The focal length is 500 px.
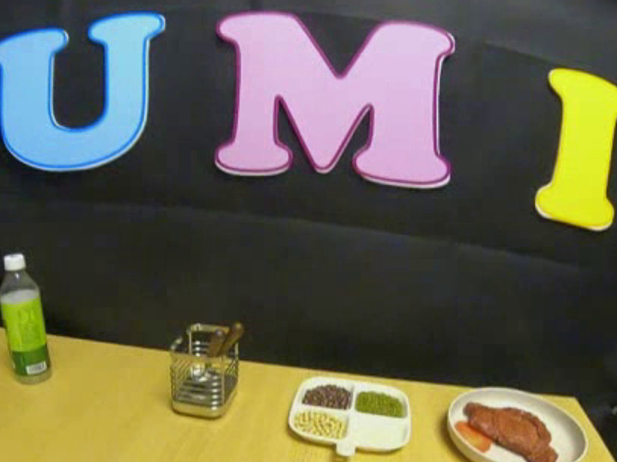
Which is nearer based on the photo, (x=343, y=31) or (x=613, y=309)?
(x=343, y=31)

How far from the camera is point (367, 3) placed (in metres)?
0.72

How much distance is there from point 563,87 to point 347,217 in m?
0.47

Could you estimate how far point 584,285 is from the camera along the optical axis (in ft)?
2.62

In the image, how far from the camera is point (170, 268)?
0.82 metres

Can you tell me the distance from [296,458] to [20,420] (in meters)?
0.38

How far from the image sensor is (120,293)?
32.71 inches

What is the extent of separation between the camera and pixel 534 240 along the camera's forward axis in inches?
30.98

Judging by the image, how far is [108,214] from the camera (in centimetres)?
80.5

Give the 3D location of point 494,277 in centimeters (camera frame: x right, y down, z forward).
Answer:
(31.5, 7.5, 80.0)

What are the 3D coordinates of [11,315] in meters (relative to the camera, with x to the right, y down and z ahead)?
(-0.422, 0.120, 0.611)

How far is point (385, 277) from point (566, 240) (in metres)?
0.33

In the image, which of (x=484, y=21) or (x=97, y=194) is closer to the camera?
(x=484, y=21)

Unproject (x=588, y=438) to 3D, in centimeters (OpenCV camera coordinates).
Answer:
(43.1, 30.9, 59.1)

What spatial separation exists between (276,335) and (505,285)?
40.8 centimetres

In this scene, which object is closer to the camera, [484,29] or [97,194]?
[484,29]

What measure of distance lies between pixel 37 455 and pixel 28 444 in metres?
0.03

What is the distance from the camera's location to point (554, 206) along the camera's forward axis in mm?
775

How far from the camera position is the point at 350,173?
2.550 feet

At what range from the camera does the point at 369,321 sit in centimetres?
81.9

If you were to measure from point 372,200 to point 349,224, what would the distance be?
2.27 inches
